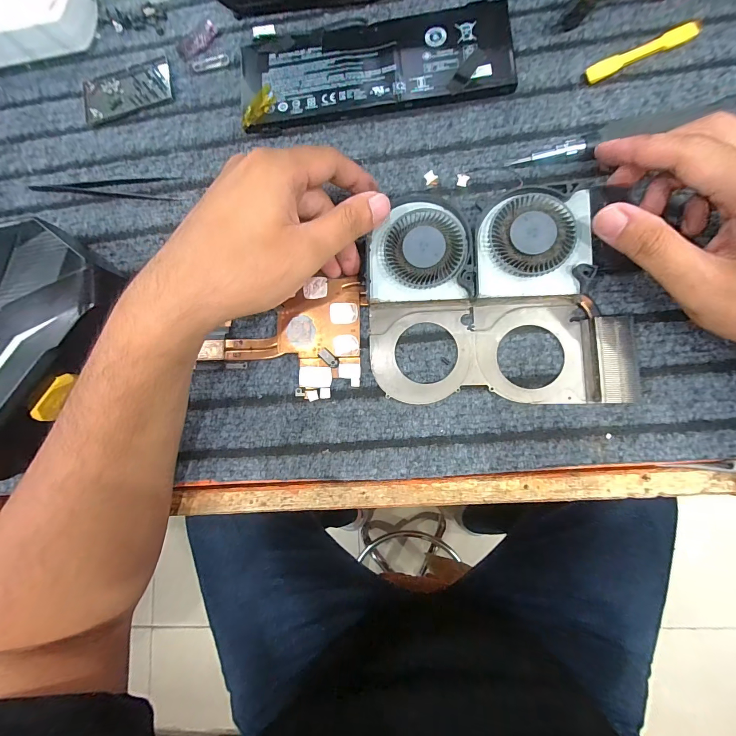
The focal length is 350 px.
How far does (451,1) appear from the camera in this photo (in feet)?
0.904

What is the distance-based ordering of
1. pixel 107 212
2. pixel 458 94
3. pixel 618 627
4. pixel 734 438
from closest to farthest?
pixel 734 438
pixel 458 94
pixel 107 212
pixel 618 627

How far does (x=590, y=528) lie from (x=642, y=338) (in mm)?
293

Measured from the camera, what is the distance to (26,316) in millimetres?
229

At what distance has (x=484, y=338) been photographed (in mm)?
237

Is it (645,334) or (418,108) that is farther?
(418,108)

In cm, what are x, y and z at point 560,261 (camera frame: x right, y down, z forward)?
(12.2, -6.7, 22.1)

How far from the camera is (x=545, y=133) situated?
254mm

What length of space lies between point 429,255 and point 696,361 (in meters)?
0.183

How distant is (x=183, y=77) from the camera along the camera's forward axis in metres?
0.296

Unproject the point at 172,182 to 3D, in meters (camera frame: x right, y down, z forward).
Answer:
(-0.161, -0.153, 0.286)

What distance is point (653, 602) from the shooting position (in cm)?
40.8

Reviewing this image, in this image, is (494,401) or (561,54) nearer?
(494,401)

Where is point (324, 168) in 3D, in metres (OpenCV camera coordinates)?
(-0.024, -0.113, 0.196)

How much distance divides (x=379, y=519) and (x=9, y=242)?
93.4 centimetres

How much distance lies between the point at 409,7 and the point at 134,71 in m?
0.238

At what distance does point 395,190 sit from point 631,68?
190mm

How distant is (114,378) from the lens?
0.550 ft

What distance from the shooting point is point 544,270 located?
22.4 centimetres

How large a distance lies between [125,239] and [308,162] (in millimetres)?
195

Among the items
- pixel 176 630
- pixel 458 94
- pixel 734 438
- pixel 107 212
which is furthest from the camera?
pixel 176 630

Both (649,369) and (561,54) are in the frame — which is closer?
(649,369)

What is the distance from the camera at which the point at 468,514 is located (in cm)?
86.7
